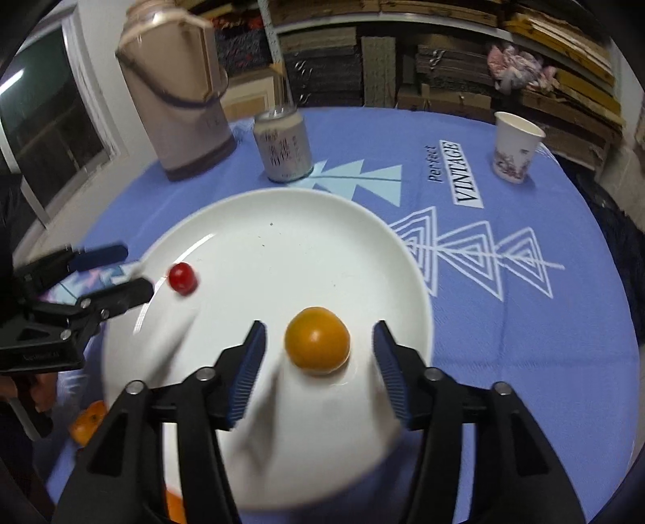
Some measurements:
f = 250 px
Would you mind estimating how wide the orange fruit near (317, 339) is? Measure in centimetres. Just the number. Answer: 3.5
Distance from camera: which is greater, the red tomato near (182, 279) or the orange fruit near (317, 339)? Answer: red tomato
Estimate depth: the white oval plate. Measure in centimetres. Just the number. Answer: 21.6
